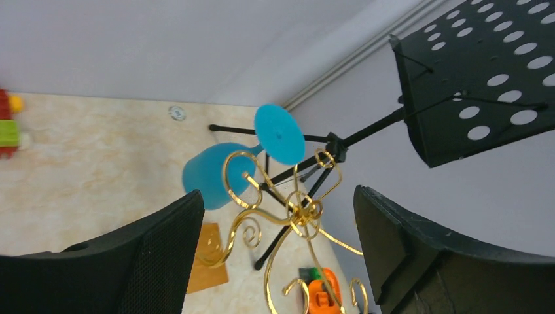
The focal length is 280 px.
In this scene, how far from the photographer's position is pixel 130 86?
563 millimetres

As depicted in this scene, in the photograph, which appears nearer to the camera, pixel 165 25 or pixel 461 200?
pixel 165 25

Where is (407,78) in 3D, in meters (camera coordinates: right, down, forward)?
(0.215, -0.134, 0.483)

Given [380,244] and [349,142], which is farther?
[349,142]

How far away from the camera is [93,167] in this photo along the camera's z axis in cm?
48.3

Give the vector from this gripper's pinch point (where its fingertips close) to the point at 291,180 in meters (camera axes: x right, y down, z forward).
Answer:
(0.029, 0.053, 0.734)

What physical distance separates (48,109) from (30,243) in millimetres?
223

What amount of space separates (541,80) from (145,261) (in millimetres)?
434

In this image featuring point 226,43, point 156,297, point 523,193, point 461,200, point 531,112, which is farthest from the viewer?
point 461,200

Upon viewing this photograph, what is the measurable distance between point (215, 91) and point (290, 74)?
0.736 feet

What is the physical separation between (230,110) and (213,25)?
1.055 feet

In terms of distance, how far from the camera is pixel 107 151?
51.3 cm

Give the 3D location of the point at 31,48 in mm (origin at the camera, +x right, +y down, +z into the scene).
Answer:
(-354, -153, 395)

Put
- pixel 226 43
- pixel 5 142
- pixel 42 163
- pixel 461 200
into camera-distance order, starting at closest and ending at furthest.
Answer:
pixel 5 142
pixel 42 163
pixel 226 43
pixel 461 200

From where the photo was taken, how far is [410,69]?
1.641ft

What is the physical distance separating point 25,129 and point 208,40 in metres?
0.33

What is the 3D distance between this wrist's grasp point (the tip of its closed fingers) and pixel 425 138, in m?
0.28

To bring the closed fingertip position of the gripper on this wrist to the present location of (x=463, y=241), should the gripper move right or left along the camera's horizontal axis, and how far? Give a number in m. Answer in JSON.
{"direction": "right", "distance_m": 0.050}

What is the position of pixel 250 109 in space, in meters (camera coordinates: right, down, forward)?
(-0.097, -0.149, 0.886)

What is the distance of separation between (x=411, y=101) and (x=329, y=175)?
524 millimetres

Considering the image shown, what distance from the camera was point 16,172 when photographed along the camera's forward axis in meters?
0.41

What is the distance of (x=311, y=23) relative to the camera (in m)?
0.62

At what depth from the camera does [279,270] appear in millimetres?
688

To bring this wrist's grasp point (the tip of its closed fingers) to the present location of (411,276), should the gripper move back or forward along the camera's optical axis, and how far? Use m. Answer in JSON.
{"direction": "back", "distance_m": 0.066}

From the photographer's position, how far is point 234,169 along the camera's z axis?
13.96 inches

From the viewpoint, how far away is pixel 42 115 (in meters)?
0.46
